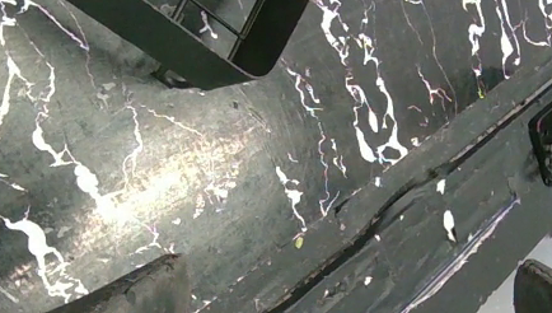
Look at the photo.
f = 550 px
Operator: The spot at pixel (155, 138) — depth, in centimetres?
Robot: about 29.2 cm
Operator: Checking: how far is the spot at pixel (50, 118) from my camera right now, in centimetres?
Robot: about 26.6 cm
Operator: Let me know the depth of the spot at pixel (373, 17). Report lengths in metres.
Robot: about 0.367 m
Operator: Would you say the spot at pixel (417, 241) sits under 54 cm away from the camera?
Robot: yes
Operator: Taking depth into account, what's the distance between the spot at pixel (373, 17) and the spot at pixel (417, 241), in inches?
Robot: about 6.4 in
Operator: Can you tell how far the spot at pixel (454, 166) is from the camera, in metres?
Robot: about 0.420 m
